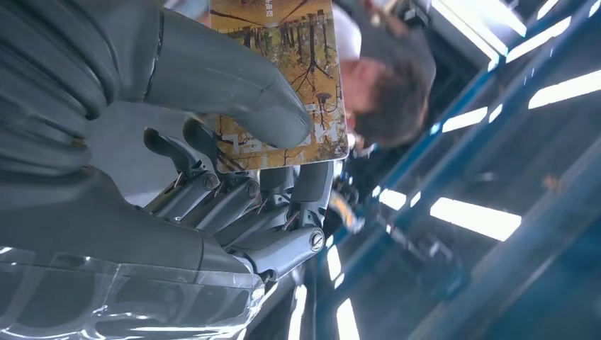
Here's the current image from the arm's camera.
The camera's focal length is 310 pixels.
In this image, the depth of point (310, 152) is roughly 13cm.
